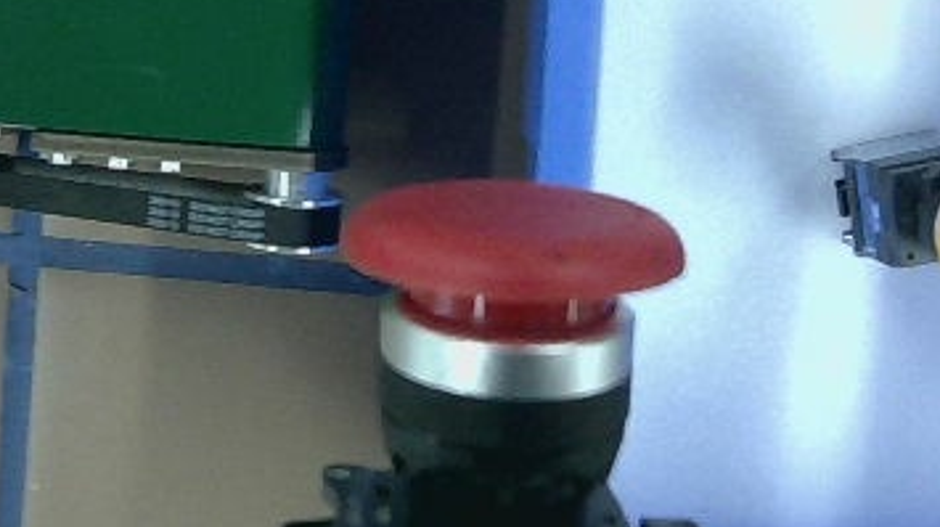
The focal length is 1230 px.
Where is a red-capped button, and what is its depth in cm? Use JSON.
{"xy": [493, 258], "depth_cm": 14.9}
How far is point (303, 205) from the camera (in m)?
0.324
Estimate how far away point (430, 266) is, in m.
0.152
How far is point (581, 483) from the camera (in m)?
0.152
